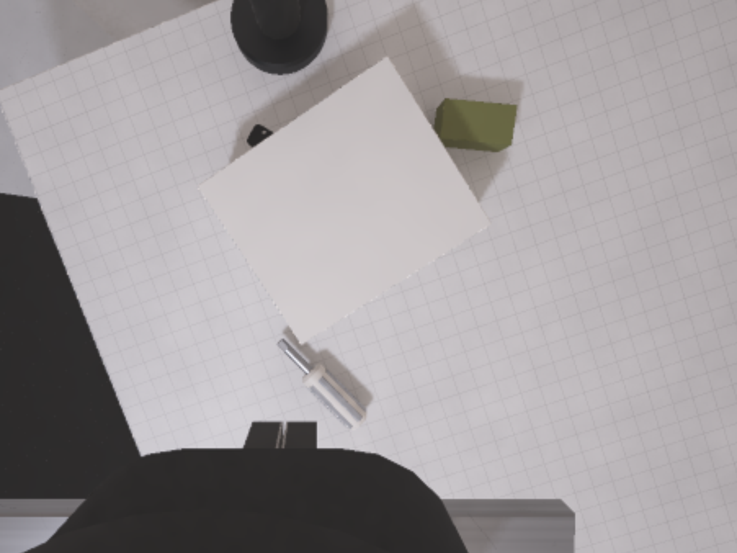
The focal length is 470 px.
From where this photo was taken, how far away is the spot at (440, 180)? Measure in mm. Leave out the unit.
388
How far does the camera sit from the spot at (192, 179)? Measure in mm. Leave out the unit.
446
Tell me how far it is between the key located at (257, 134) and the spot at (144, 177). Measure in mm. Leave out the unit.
120
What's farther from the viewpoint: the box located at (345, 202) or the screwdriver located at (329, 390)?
screwdriver
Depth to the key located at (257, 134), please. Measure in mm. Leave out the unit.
445
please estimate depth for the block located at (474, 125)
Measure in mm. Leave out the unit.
433
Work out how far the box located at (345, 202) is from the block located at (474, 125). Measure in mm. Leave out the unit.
143
